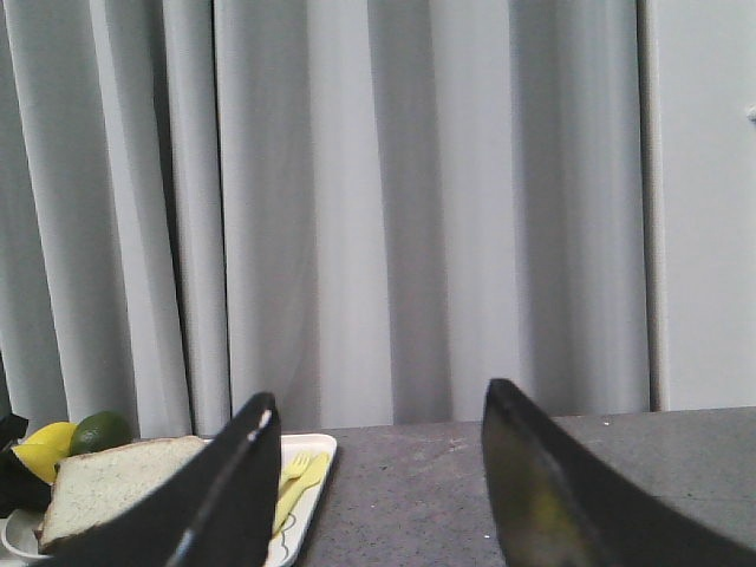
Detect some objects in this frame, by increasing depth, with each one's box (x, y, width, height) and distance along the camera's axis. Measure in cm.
- bread slice: [39, 436, 167, 117]; 53.4 cm
- yellow lemon: [12, 443, 53, 40]; 63.5 cm
- yellow lemon: [24, 422, 53, 34]; 69.1 cm
- gray curtain: [0, 0, 649, 436]; 76.3 cm

